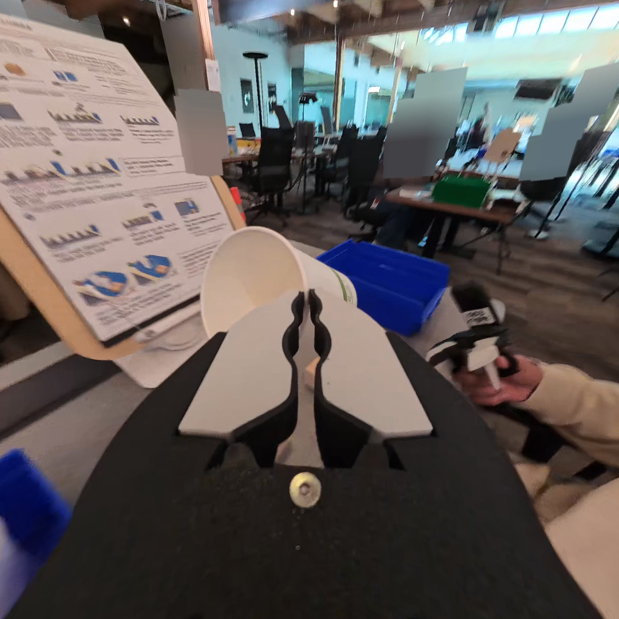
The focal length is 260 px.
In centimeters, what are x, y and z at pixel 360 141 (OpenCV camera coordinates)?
(44.7, -147.3, 227.1)

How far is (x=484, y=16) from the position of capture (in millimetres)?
4739

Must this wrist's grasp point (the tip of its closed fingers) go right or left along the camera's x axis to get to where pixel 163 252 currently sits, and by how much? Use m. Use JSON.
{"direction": "left", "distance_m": 0.225}

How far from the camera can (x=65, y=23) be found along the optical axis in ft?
16.116

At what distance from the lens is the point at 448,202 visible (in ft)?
5.307

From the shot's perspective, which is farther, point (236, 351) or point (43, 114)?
point (43, 114)

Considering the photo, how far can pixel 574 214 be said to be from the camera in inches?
158.43

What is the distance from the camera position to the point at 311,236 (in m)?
3.045

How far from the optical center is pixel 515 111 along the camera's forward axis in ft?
14.080

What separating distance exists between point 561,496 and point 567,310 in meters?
2.239

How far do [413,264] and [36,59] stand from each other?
754 millimetres

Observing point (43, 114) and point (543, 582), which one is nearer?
point (543, 582)

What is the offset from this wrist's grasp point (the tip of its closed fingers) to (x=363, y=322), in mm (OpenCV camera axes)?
(22, 15, -44)

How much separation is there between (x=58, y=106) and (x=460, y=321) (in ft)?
2.662

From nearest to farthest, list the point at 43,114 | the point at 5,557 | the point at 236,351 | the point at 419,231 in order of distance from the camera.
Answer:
the point at 236,351 < the point at 5,557 < the point at 43,114 < the point at 419,231

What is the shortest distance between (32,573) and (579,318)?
2.780 metres

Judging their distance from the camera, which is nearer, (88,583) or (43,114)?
(88,583)

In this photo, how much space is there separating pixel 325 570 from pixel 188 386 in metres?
0.054

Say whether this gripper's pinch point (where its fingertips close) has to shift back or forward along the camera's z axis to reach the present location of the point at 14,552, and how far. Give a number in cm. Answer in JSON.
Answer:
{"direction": "forward", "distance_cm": 8.6}

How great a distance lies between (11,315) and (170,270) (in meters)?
1.381

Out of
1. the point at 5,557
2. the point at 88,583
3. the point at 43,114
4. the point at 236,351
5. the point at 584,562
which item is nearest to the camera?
the point at 88,583

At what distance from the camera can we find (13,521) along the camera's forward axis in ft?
0.907

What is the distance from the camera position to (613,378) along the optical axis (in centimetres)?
146.5

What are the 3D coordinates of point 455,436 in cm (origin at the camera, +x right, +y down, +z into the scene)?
(3.5, 3.0, 6.2)

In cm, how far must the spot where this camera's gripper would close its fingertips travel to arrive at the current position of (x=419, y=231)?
235.7

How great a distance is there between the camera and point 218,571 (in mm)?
40

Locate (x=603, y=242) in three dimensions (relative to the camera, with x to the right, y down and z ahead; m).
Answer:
(3.259, -0.746, 2.883)
